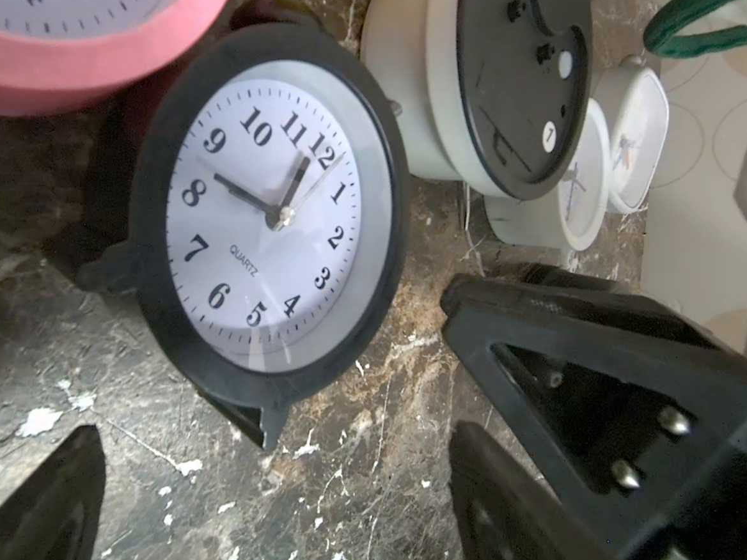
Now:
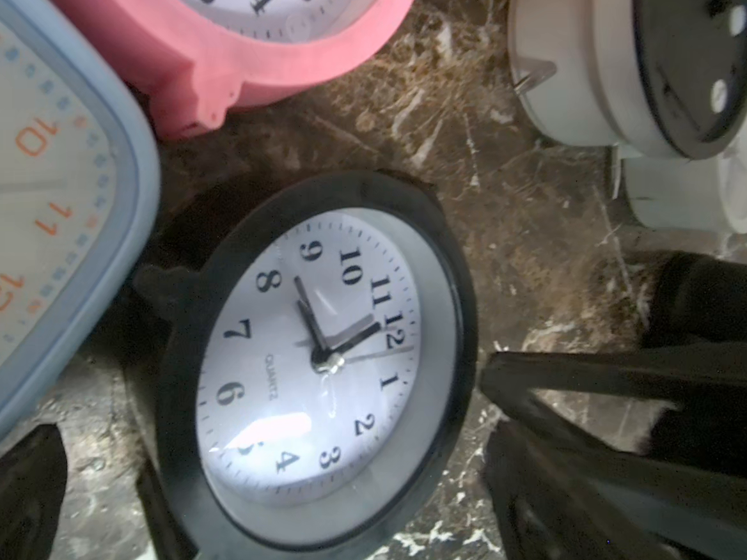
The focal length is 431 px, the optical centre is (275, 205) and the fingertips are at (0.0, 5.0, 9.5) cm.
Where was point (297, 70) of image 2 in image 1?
[62, 72]
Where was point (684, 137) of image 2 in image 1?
[513, 181]
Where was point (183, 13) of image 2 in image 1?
out of view
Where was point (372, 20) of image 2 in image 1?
[168, 22]
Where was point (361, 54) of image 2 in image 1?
[152, 60]
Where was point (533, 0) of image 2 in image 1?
[378, 33]
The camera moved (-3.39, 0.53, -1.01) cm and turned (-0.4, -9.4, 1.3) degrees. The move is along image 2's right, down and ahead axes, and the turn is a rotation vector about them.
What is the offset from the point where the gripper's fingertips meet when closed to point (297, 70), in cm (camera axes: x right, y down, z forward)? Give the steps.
In image 1: (62, 72)
Lens distortion: small
Corrected for the turn = (62, 72) rotated by (0.4, 9.4, -1.3) degrees = (141, 81)
Disparity in x = 141 - 297 = -156 px
Pixels from centre = 141 - 275 = -134 px
Depth = (focal length * move right - pixels from centre * move ahead) / disparity = (431 * (-3.39) - (-134) * (-1.01)) / (-156) = (-1461.09 - 135.34) / (-156) = -1596.43 / (-156) = 10.2 cm
Right of the camera ~ 0.5 cm
Down from the camera ~ -3.0 cm
From the fingertips = (right, down, depth) - fingertips = (0.5, -3.0, 10.2) - (0.0, 5.0, 9.5) = (0.5, -8.0, 0.7) cm
If I closed now, would that point be between the fingertips? no
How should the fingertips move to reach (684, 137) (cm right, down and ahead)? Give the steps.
In image 1: (513, 181)
Lens distortion: small
Corrected for the turn = (513, 181) rotated by (0.4, 9.4, -1.3) degrees = (615, 168)
Disparity in x = 615 - 684 = -69 px
Pixels from centre = 615 - 275 = 340 px
Depth = (focal length * move right - pixels from centre * move ahead) / disparity = (431 * (-3.39) - 340 * (-1.01)) / (-69) = (-1461.09 - (-343.4)) / (-69) = -1117.69 / (-69) = 16.2 cm
Right of the camera ~ 15.4 cm
Down from the camera ~ -2.4 cm
From the fingertips = (right, down, depth) - fingertips = (15.4, -2.4, 16.2) - (0.0, 5.0, 9.5) = (15.4, -7.4, 6.7) cm
If I closed now, would that point be between the fingertips? no
